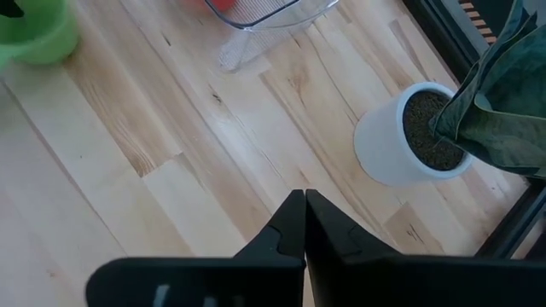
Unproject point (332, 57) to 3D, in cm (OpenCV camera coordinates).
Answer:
(6.7, -11.9, 33.5)

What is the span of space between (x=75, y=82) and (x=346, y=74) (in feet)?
0.94

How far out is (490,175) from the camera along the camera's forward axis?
1.213 ft

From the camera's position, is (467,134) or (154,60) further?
(154,60)

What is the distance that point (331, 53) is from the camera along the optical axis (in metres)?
0.34

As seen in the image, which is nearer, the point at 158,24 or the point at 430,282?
the point at 430,282

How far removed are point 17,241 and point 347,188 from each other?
30.0 cm

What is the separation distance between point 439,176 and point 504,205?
0.20 meters

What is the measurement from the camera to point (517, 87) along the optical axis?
0.19 metres

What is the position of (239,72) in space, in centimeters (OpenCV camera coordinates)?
(-4.1, -9.0, 29.7)

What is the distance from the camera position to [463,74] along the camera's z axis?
37.9 cm

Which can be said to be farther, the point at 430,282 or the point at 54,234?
the point at 54,234

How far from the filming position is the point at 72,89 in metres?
0.25

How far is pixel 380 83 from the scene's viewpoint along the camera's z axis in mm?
348

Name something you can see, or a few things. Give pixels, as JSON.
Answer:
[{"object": "green plant", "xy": [495, 107]}, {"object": "red cup", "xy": [220, 4]}]

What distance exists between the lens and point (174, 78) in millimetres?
276

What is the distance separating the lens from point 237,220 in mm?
267

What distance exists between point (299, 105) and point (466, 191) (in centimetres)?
24.7
